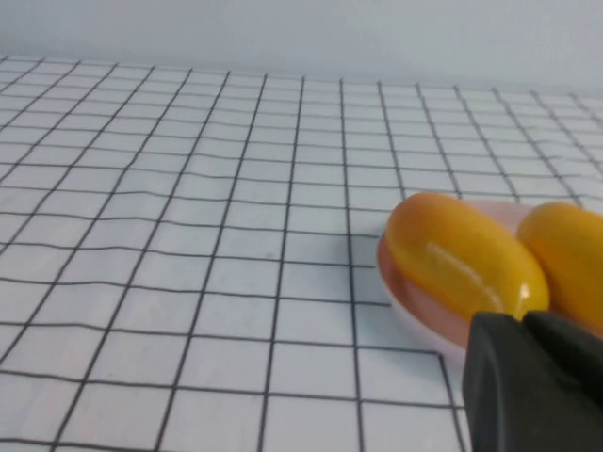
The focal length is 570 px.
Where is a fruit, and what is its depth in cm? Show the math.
Pixel: (464, 259)
Edge pixels: (438, 301), (497, 223)
Span in the image = sqrt((497 - 438)**2 + (301 - 223)**2) = 98 px
Physical span ~ 5.7 cm
Distance = focal length * physical span / span in the image = 570 * 5.7 / 98 = 33.2 cm
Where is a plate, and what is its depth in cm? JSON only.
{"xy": [434, 324], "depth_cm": 33.7}
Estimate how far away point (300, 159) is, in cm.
53.2
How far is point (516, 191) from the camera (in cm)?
48.8
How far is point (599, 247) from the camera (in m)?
0.318
